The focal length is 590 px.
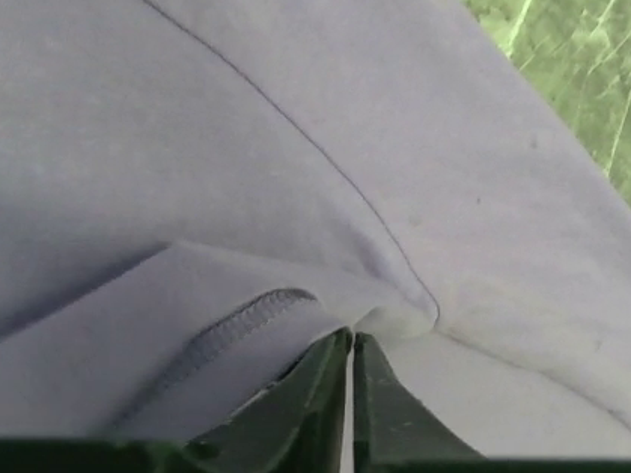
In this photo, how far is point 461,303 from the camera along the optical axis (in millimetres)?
244

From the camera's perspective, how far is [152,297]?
15.9cm

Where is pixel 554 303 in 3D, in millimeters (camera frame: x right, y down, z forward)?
(125, 35, 296)

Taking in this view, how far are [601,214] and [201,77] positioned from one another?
23.1 centimetres

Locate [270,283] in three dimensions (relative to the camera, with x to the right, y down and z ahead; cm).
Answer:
(-1.3, 1.4, 17.8)

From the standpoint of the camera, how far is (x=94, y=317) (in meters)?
0.152

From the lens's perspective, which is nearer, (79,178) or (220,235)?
(79,178)

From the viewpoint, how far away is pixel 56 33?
14.4cm

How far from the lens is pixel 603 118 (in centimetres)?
30.9

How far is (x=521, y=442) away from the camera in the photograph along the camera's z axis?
30.2 cm

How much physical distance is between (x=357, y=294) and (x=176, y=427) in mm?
73

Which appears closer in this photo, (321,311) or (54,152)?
(54,152)

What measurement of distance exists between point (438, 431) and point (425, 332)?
0.502 ft

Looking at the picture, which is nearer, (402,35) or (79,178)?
(79,178)

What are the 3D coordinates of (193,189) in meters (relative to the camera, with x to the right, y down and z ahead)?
(-0.034, -0.013, 0.169)

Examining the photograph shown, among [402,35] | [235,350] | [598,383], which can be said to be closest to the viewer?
[235,350]

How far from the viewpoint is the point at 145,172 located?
6.31 inches

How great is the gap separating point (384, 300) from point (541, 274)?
11.7cm

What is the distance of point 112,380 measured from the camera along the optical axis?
15.4 centimetres

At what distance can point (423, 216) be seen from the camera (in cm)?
23.1

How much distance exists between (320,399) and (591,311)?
273 mm

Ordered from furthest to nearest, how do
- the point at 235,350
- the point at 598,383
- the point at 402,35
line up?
the point at 598,383, the point at 402,35, the point at 235,350

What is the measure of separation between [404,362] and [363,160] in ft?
0.284
